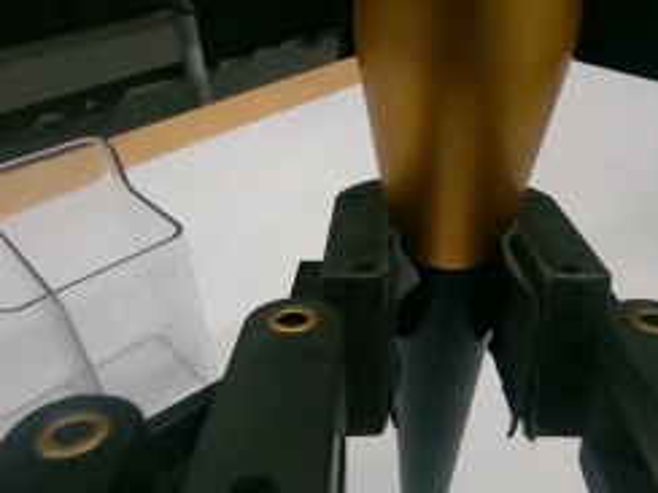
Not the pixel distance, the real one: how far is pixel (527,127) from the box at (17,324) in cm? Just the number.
15.4

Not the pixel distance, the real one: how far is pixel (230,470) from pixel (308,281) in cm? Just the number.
4.2

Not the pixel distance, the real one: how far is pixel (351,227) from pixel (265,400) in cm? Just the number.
3.7

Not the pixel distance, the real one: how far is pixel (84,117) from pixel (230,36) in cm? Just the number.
65.7

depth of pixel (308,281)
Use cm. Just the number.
9.2

